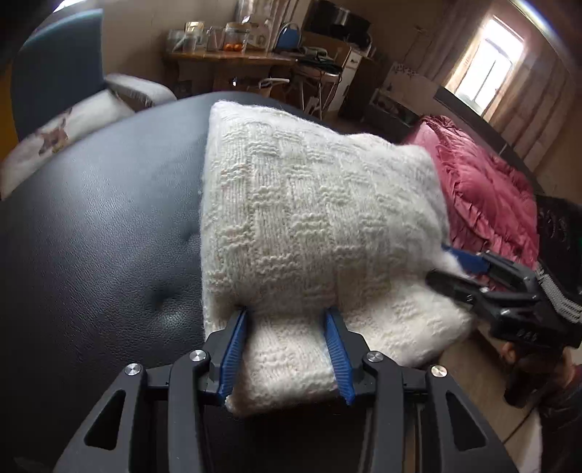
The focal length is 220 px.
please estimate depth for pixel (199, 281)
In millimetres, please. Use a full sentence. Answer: The z-distance from the camera to pixel (199, 281) is 157 millimetres.
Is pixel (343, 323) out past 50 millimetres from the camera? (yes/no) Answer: Yes.
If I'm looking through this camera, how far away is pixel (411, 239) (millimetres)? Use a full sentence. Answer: Pixel (411, 239) lies at roughly 134 millimetres from the camera.
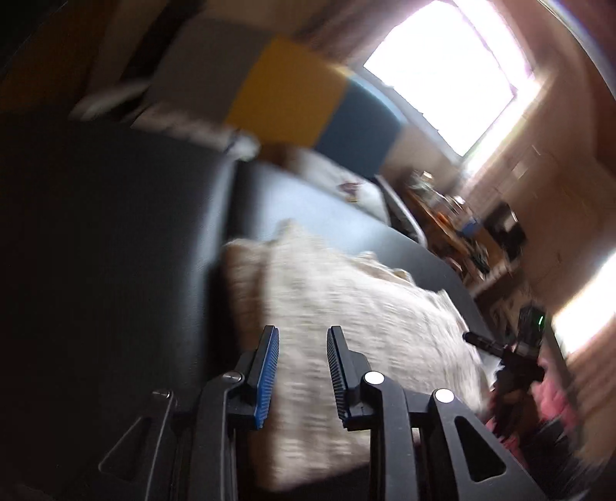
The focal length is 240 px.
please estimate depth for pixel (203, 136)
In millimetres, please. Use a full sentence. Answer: The z-distance from the camera to pixel (203, 136) is 589 millimetres.
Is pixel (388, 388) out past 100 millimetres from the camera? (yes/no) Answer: No.
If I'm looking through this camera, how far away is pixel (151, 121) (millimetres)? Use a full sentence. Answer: Pixel (151, 121) lies at roughly 497 millimetres from the camera.
